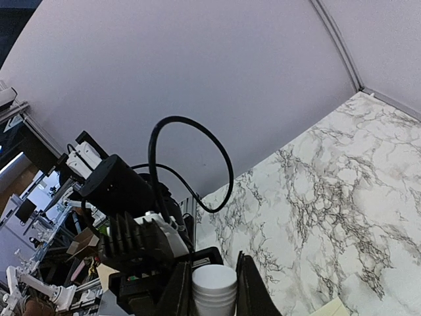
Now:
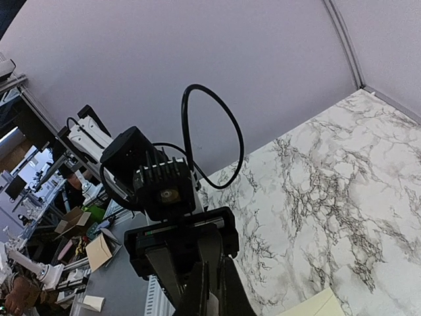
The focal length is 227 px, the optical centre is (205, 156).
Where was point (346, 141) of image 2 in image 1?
[348, 146]
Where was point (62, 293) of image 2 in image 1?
[76, 314]
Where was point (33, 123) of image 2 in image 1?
[38, 148]
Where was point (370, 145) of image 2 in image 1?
[372, 148]
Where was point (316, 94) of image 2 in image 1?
[315, 101]
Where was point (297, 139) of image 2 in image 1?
[299, 149]
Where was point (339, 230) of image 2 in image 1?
[345, 238]
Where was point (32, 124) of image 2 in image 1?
[37, 149]
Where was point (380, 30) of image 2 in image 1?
[372, 30]
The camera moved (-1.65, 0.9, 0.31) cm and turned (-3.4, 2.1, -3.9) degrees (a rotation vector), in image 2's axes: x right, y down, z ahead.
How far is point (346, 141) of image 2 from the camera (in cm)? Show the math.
Same point in image 1: (348, 146)
Lens distortion: too large to triangulate
Estimated depth ≈ 51.9 cm
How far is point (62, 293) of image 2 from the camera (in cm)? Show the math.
Same point in image 1: (76, 314)
Lens distortion: too large to triangulate
Estimated depth ≈ 179.8 cm
